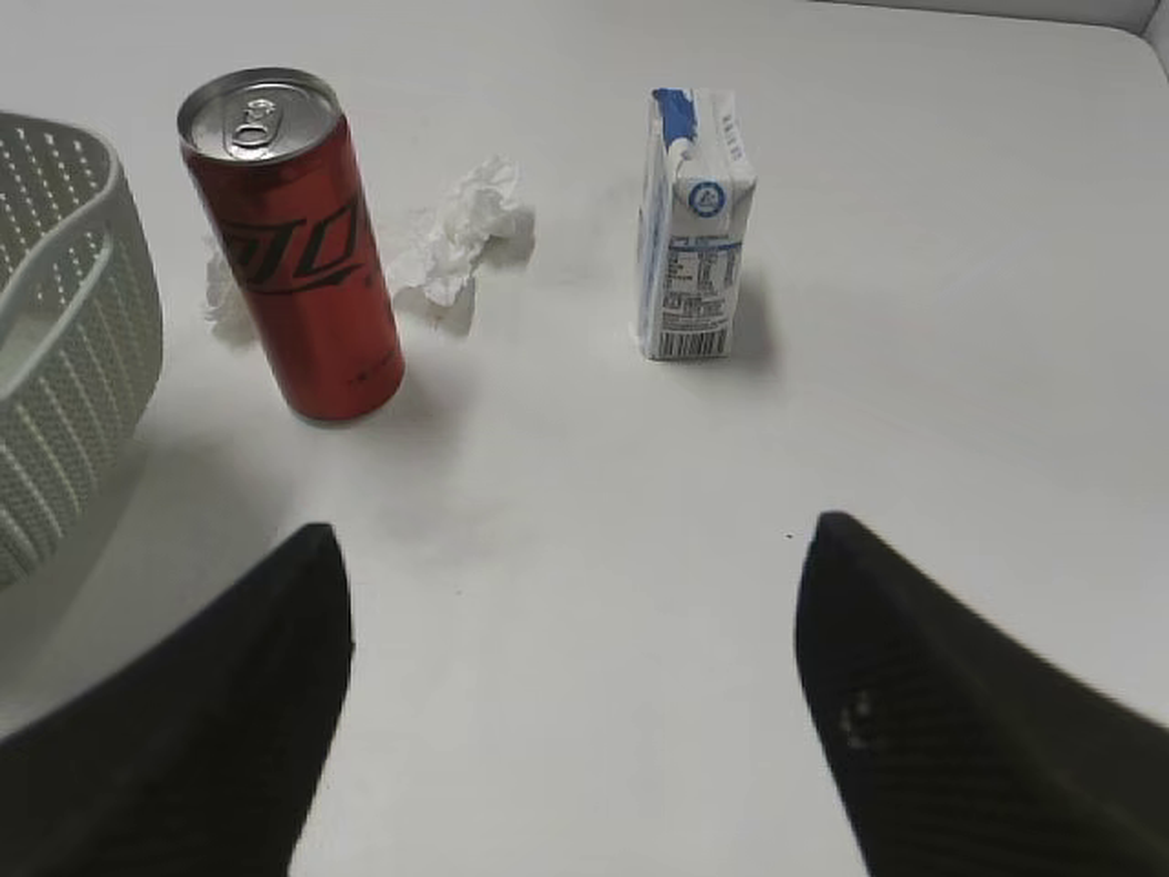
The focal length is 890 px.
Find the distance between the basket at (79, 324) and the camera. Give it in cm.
~27.8 centimeters
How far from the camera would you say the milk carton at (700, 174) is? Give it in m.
~0.343 meters
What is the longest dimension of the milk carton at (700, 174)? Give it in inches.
~4.5 inches
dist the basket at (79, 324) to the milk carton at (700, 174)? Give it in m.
~0.219 meters
